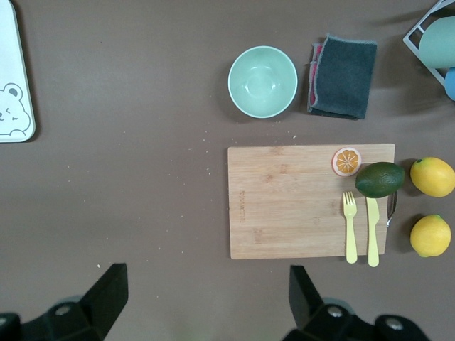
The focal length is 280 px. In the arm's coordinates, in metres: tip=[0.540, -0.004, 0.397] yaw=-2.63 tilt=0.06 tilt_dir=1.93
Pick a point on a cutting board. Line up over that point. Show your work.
Cutting board: at (286, 191)
Going straight down, the gripper lands at: (223, 166)
Gap right in the image ≈ 0.126 m
Gap up in the image ≈ -0.049 m
Image right, in the arm's axes = (cos(yaw), sin(yaw)) = (cos(-2.63), sin(-2.63)) = (-0.872, -0.490)
Image up, in the arm's axes = (-sin(yaw), cos(yaw)) = (0.490, -0.872)
Move = gap right × image right + gap up × image up = 0.126 × (-0.872, -0.490) + (-0.049) × (0.490, -0.872) = (-0.134, -0.019) m
Target = tip + move = (0.540, -0.004) + (-0.134, -0.019) = (0.406, -0.023) m
Distance to move = √((-0.134)² + (-0.019)²) = 0.135 m
Lined up before the move (within 0.02 m)? 0.135 ≥ 0.02, so no
